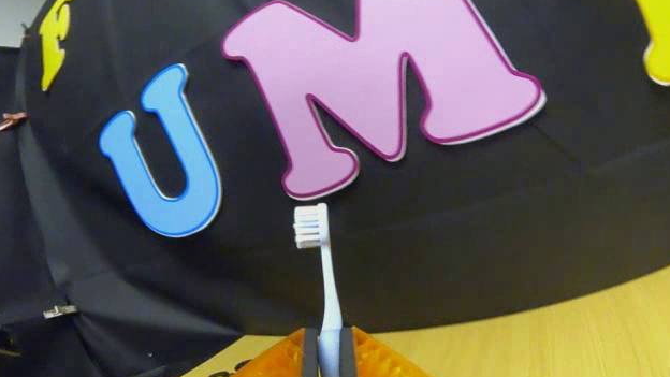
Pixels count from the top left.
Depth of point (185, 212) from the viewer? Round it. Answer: 58 cm
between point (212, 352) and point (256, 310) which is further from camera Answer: point (212, 352)
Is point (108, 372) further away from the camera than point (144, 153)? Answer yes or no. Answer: yes
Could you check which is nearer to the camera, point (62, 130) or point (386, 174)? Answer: point (386, 174)
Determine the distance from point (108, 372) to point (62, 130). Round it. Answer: 82 cm
